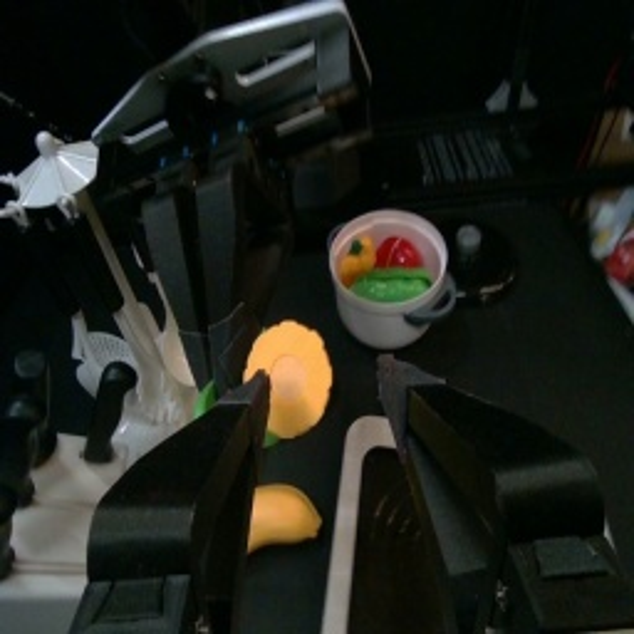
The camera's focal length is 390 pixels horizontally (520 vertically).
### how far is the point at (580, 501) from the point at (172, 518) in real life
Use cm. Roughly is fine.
8 cm

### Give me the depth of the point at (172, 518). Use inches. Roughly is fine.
3 in

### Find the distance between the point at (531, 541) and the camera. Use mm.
71 mm

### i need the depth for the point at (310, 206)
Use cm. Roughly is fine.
52 cm

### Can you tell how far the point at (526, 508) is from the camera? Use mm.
71 mm

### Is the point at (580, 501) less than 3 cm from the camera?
no

